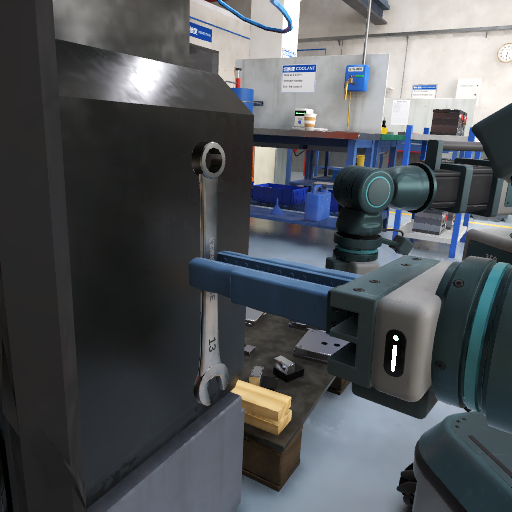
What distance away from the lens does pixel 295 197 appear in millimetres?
4099

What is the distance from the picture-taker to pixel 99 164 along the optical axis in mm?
537

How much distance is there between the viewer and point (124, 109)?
55.5cm

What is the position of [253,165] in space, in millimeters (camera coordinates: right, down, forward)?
(-30, -1103, 5499)

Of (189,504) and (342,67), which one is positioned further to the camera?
(342,67)

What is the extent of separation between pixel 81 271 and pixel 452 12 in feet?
29.806

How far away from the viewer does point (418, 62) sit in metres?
8.186

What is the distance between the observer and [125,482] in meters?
0.699

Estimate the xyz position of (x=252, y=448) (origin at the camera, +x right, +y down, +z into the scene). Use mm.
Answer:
(-9, 469, 1098)

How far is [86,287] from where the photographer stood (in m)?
0.552

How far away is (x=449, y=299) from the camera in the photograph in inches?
6.76

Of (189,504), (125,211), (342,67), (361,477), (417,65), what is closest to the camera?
(125,211)

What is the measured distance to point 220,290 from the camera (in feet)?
0.846

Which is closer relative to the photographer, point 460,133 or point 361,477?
point 361,477

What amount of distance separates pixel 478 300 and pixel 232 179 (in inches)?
25.49

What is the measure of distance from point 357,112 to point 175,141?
301.1cm

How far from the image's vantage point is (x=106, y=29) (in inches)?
27.08

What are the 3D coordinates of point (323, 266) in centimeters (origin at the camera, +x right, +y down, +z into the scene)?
(44.0, 6.8, 294.0)

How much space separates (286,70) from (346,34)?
237.94 inches

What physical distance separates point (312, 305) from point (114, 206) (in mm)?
416

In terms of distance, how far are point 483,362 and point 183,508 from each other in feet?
2.646

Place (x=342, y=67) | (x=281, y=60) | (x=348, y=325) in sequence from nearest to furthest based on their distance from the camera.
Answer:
(x=348, y=325), (x=342, y=67), (x=281, y=60)

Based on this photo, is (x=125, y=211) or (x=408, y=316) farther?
(x=125, y=211)
